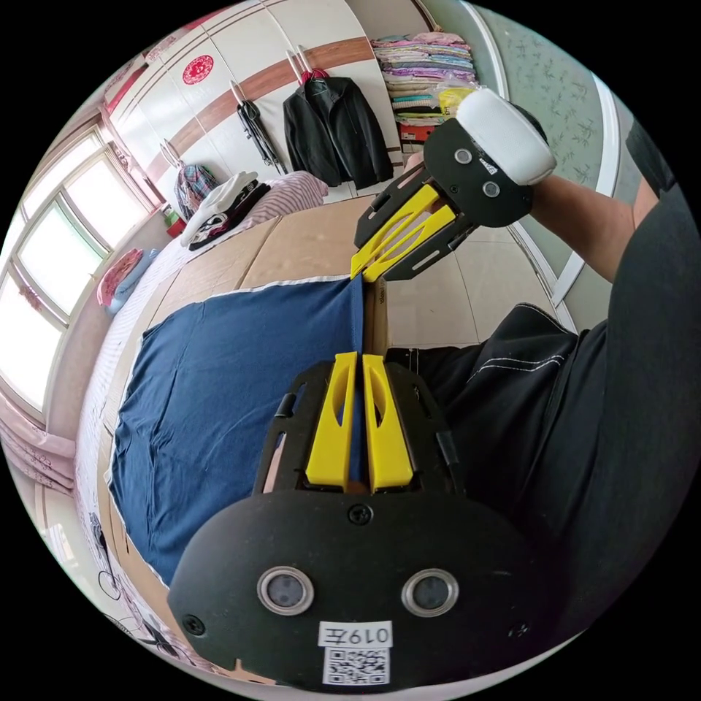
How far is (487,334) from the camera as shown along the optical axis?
105.7 centimetres

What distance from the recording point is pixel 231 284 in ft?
1.527

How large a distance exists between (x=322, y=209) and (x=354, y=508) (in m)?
0.695

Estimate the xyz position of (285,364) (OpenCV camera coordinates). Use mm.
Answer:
(-99, 13, 290)

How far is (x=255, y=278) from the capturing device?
437mm

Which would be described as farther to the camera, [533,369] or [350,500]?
[533,369]

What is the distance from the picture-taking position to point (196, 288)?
55.5 cm

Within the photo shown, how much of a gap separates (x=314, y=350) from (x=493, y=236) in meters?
1.994

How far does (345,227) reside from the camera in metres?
0.436

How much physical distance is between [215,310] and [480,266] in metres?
1.642

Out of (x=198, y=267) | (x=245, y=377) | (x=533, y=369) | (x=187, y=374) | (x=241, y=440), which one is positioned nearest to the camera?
(x=533, y=369)

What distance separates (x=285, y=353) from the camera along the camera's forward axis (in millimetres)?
300

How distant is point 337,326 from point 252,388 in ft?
0.527

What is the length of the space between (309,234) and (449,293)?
3.595 ft

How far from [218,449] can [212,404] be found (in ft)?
0.270

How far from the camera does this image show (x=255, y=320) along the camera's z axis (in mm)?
356

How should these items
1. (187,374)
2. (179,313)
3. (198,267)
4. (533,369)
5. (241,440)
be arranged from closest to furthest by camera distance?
(533,369) < (241,440) < (187,374) < (179,313) < (198,267)

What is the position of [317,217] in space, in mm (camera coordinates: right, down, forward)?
(-105, -399, 510)

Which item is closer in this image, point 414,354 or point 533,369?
point 533,369

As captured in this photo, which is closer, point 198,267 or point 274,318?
point 274,318

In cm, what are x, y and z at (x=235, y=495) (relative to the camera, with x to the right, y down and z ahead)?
(-16.5, 19.5, 21.9)

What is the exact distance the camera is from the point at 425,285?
1.333 metres

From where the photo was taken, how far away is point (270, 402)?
0.269 metres
